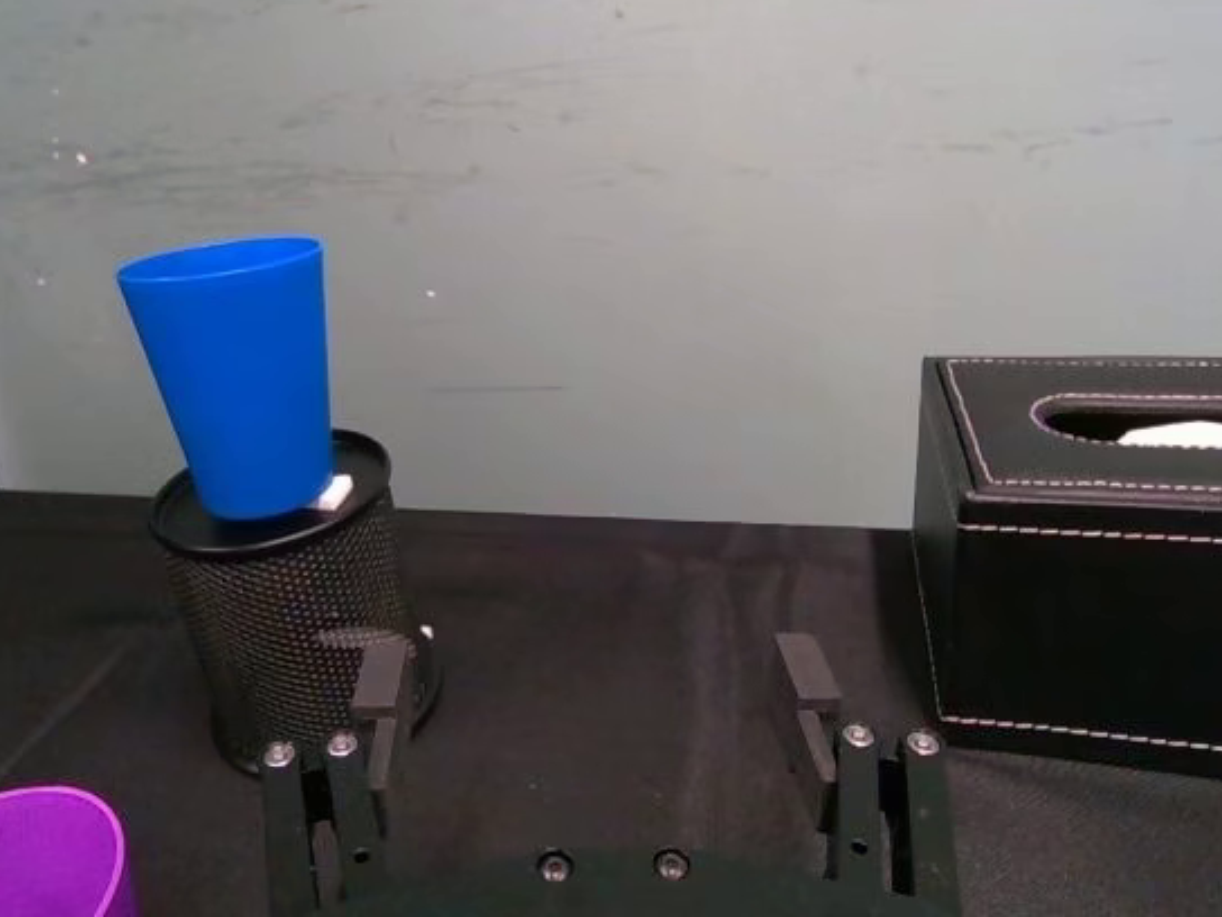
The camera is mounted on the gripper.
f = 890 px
**Grasp planning: width of the blue cup @ 228,315, in cm?**
5.0 centimeters

**real length of the blue cup @ 228,315, in cm?**
9.4 centimeters

**Distance from the purple cup @ 39,850 to the blue cup @ 228,315, in cm?**
13.7 centimeters

